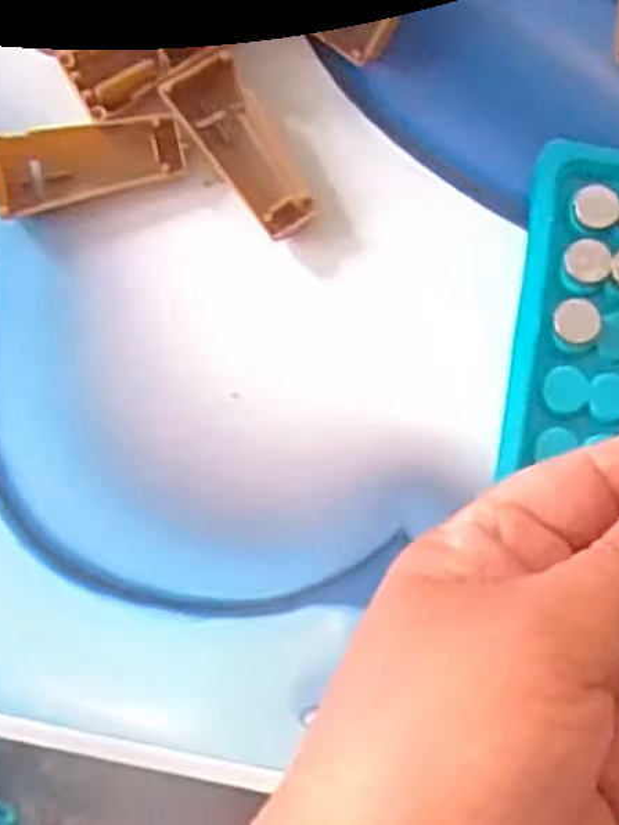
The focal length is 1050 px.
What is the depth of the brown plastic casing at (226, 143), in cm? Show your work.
Opposite edges: (188, 66), (289, 237)
True size: about 5.2 cm
Size in the image = sqrt((289 - 188)^2 + (237 - 66)^2) = 199 px
Distance = focal length * true size / size in the image = 1050 * 5.2 / 199 = 27.4 cm
